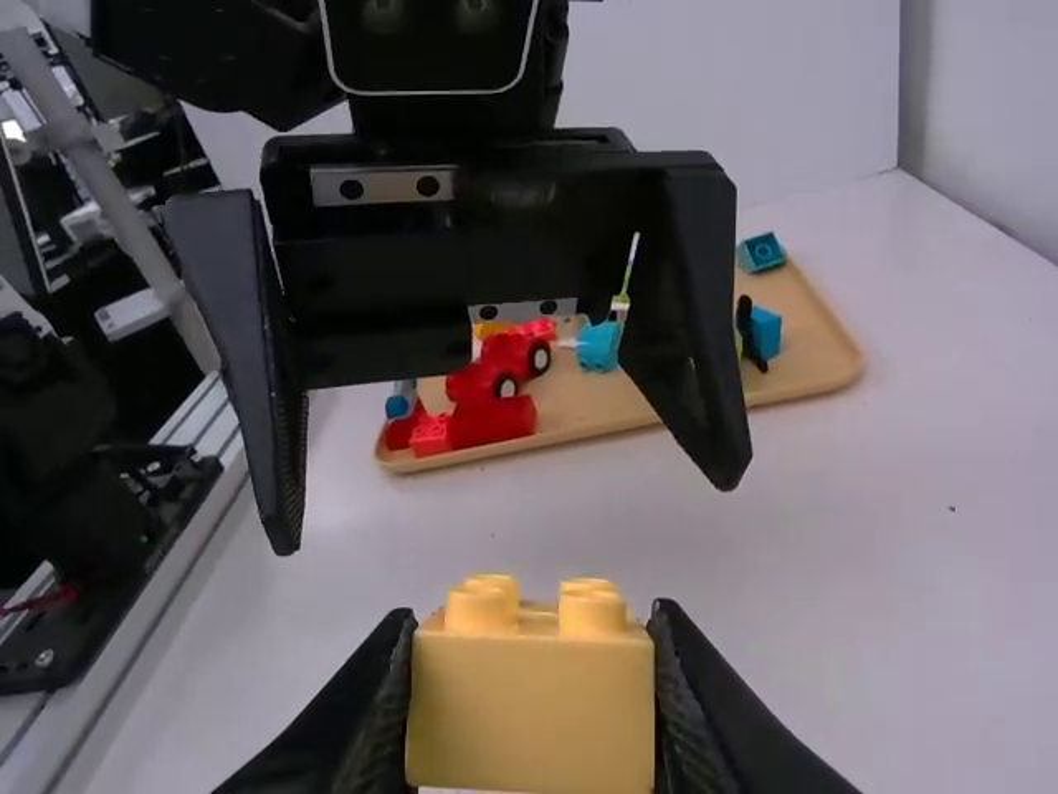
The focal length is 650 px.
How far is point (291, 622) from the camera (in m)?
0.410
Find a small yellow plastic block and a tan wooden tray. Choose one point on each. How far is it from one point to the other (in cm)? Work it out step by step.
Small yellow plastic block: at (531, 690), depth ≈ 8.2 cm
Tan wooden tray: at (582, 406), depth ≈ 51.6 cm
Gap in the image plane ≈ 5.4 cm
Depth gap = 51.6 - 8.2 = 43.4 cm
Total distance = sqrt(gap in the image plane^2 + depth gap^2) = sqrt(5.4^2 + 43.4^2) = 43.7 cm
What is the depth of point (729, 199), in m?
0.163
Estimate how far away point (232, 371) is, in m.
0.126
